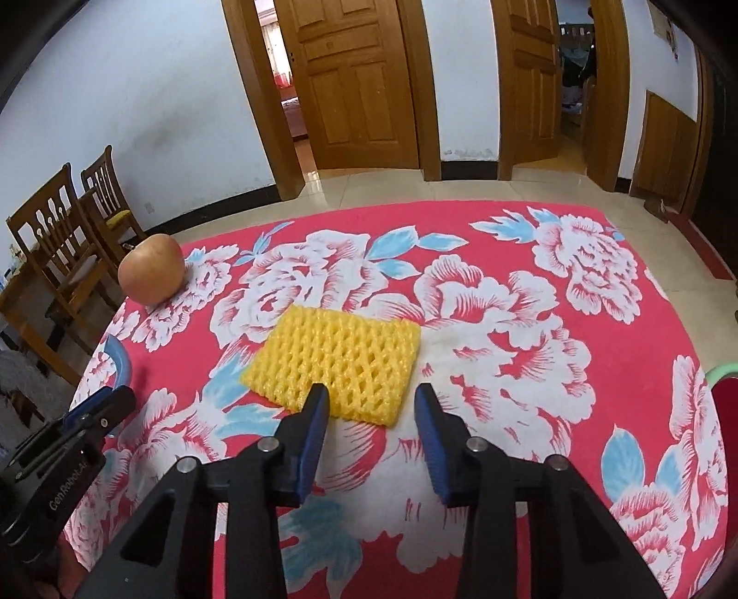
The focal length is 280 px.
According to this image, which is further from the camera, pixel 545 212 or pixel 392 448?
pixel 545 212

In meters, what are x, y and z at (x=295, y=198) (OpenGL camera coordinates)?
(-0.462, 0.753, -1.598)

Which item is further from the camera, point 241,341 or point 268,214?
point 268,214

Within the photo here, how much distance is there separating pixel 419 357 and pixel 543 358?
0.068 meters

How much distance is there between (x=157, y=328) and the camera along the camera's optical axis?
198 millimetres

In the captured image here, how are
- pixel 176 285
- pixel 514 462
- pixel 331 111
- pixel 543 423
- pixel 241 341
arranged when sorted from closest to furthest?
pixel 514 462
pixel 543 423
pixel 241 341
pixel 176 285
pixel 331 111

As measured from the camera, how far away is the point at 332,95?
4.516ft

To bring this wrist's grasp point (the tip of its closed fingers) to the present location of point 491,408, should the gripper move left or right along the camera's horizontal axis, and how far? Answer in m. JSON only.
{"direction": "right", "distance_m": 0.055}

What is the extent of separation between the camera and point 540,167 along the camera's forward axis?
155.3 centimetres

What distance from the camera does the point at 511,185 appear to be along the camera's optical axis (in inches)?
54.26

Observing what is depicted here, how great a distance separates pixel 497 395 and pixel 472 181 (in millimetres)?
1656

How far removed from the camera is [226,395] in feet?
0.477

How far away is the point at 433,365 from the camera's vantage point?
13.9 cm

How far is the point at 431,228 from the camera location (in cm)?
21.8

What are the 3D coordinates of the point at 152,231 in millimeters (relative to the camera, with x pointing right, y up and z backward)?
(-1754, 716, -1695)

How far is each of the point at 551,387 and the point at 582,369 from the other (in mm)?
24

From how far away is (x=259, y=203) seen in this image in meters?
1.614

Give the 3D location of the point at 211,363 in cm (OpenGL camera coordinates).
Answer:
(-10.4, -2.8, -16.3)

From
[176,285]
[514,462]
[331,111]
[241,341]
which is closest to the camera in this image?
[514,462]

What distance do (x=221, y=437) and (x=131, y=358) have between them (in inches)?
5.60

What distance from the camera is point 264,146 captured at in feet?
4.344

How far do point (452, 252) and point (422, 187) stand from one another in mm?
1456

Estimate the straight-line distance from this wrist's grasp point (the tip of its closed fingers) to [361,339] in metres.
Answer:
0.029

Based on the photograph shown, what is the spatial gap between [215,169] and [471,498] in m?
1.944

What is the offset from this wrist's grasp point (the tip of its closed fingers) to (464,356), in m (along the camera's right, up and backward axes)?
(0.047, 0.018, -0.010)

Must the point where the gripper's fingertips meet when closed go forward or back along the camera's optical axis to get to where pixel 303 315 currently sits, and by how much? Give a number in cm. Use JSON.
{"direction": "forward", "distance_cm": 2.2}
